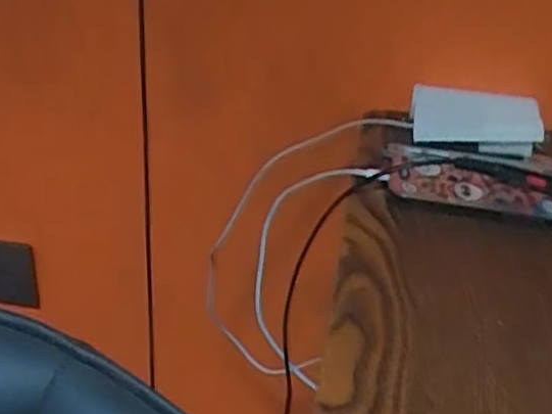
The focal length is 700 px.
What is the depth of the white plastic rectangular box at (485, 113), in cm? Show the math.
Endpoints: (410, 113), (540, 114)
Real span ≈ 9.5 cm
Span in the image = √((540 - 410)² + (114 - 113)²) = 130 px
Distance from the camera = focal length · real span / span in the image = 700 · 9.5 / 130 = 51.2 cm
